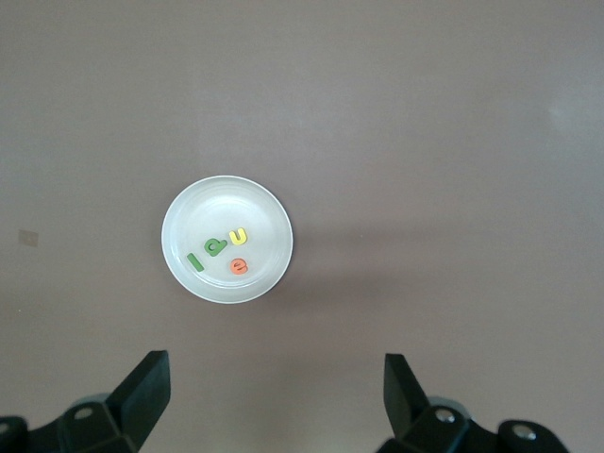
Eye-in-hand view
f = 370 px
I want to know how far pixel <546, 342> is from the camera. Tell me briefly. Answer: Roughly 61.0 cm from the viewpoint.
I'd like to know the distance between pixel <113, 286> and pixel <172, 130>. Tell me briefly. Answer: Straight line: 26.7 cm.
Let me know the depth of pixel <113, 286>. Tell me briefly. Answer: The camera is 58.7 cm from pixel <113, 286>.
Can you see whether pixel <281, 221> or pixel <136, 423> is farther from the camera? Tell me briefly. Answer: Looks like pixel <281, 221>.
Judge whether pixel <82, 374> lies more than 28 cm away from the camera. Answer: Yes.
